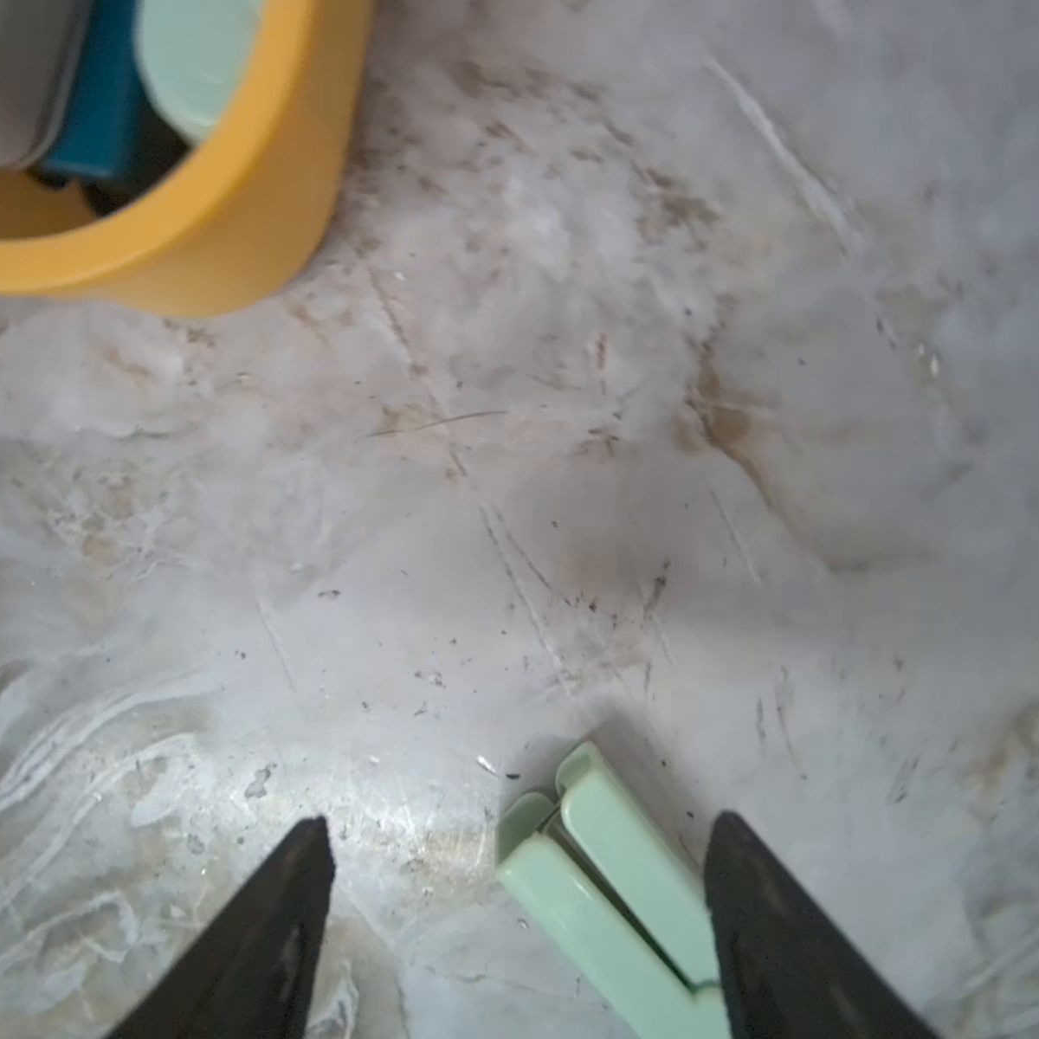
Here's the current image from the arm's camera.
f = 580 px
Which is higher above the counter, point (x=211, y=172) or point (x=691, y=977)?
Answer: point (x=211, y=172)
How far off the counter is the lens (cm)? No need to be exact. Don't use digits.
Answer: seventeen centimetres
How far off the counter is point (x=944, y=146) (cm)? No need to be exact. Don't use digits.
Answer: zero centimetres
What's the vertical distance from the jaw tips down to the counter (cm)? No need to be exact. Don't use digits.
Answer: eight centimetres
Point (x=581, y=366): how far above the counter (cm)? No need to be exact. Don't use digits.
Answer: zero centimetres
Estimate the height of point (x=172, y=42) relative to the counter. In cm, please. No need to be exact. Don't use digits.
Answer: six centimetres
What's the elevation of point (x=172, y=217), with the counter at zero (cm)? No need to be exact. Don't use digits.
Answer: seven centimetres
